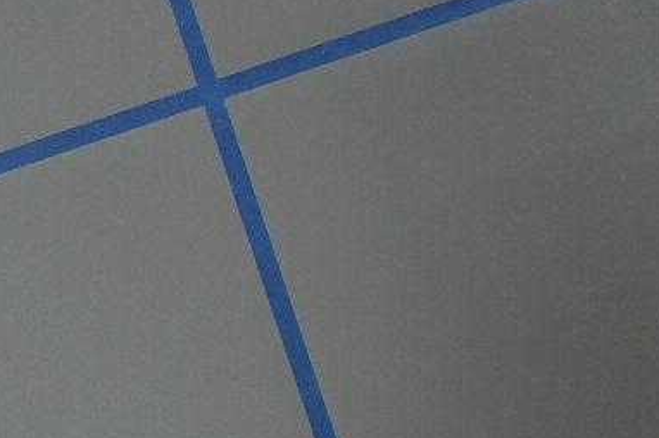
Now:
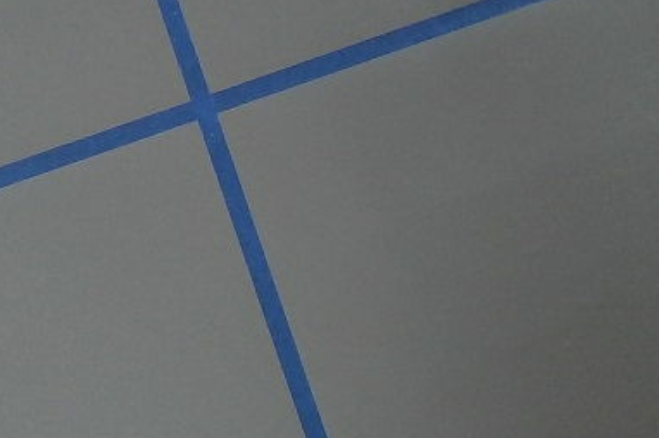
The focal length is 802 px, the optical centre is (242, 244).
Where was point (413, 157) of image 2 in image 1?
[421, 145]
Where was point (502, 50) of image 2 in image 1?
[513, 37]
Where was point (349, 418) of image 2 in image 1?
[354, 407]
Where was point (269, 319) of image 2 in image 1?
[275, 308]
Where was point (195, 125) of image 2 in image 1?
[202, 110]
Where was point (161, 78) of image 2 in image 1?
[166, 62]
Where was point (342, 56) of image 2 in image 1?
[351, 41]
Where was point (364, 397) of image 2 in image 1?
[370, 387]
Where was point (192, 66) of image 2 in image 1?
[198, 50]
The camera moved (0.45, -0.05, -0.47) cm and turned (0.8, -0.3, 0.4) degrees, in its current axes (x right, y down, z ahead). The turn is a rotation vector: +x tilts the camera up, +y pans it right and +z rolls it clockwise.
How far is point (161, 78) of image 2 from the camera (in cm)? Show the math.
Same point in image 1: (166, 62)
Lens distortion: small
Without the rotation = (166, 62) rotated by (-0.8, 0.3, -0.4) degrees = (169, 74)
Disparity in x = 169 - 161 = 8 px, too small to triangulate
Depth by eye ≈ 39.4 cm
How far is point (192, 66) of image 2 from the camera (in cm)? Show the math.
Same point in image 1: (198, 50)
Lens distortion: small
Without the rotation = (198, 50) rotated by (-0.8, 0.3, -0.4) degrees = (201, 62)
Disparity in x = 201 - 192 = 9 px, too small to triangulate
Depth by eye ≈ 39.4 cm
